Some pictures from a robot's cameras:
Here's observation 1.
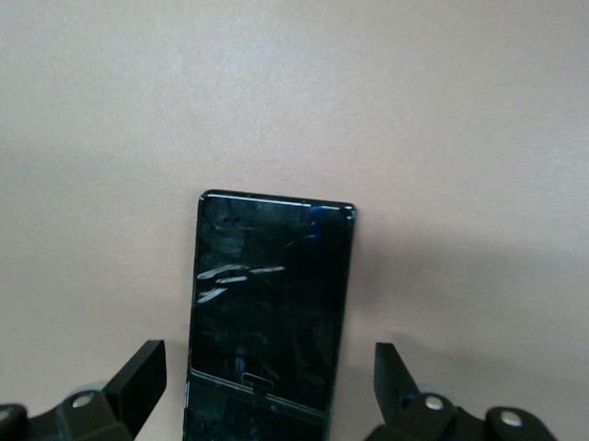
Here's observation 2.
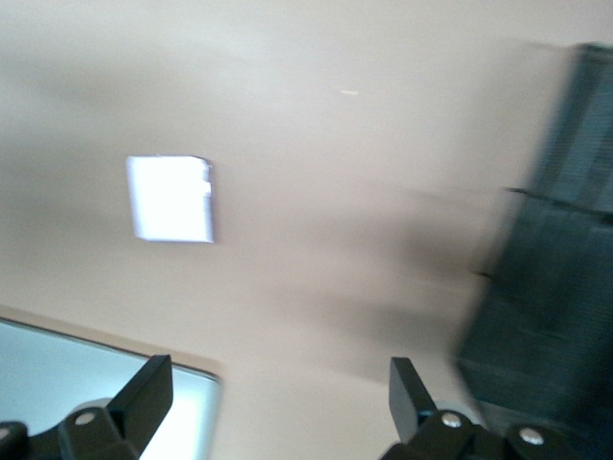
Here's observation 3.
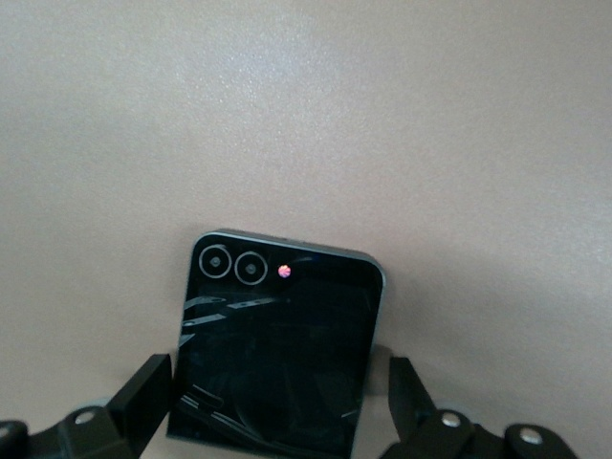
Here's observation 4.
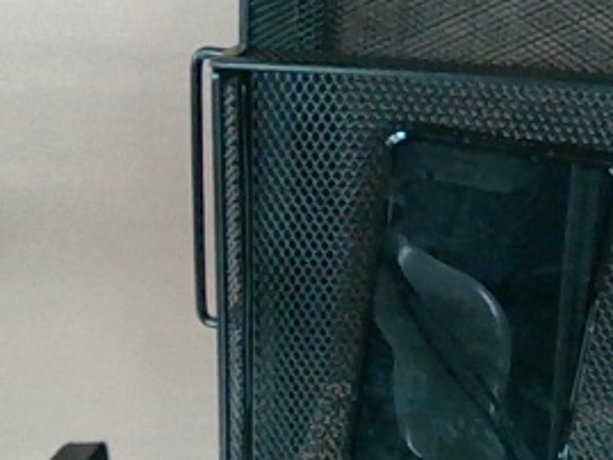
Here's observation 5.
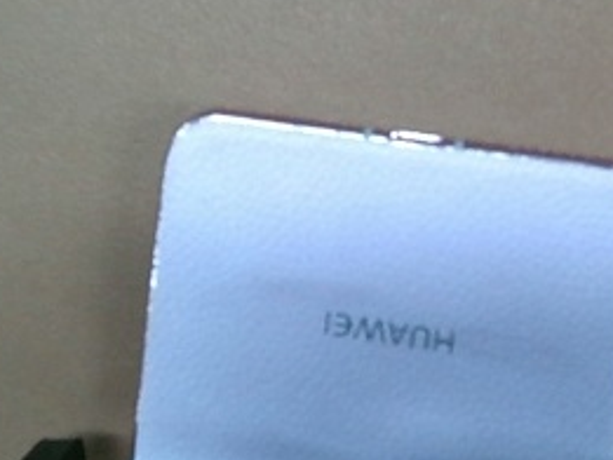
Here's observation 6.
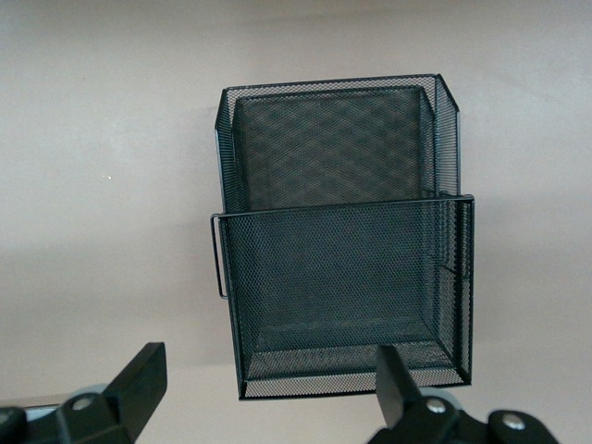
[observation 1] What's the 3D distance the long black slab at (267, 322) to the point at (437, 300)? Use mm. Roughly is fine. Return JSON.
{"value_mm": 82}
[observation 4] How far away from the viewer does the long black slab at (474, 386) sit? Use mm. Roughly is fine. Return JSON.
{"value_mm": 278}
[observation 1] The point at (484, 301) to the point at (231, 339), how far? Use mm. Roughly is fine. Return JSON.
{"value_mm": 122}
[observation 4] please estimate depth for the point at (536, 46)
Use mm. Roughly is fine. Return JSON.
{"value_mm": 367}
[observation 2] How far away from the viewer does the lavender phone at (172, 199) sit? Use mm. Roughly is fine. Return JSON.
{"value_mm": 386}
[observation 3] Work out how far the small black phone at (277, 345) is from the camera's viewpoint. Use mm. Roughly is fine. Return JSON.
{"value_mm": 138}
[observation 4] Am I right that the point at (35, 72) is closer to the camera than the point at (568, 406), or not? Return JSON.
{"value": false}
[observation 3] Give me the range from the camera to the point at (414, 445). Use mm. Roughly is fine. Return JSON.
{"value_mm": 90}
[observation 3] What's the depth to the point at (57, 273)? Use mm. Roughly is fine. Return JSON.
{"value_mm": 155}
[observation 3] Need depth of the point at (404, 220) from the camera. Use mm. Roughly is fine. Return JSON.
{"value_mm": 144}
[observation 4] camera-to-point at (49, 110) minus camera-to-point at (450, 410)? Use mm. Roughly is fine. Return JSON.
{"value_mm": 138}
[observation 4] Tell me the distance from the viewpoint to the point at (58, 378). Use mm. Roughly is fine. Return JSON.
{"value_mm": 474}
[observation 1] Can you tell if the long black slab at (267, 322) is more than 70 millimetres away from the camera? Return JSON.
{"value": true}
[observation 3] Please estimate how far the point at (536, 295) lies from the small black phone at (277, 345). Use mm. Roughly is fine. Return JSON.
{"value_mm": 102}
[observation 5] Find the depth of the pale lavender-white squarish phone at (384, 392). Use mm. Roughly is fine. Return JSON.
{"value_mm": 138}
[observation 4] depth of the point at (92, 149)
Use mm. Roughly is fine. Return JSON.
{"value_mm": 425}
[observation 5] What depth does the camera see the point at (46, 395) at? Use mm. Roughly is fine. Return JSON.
{"value_mm": 165}
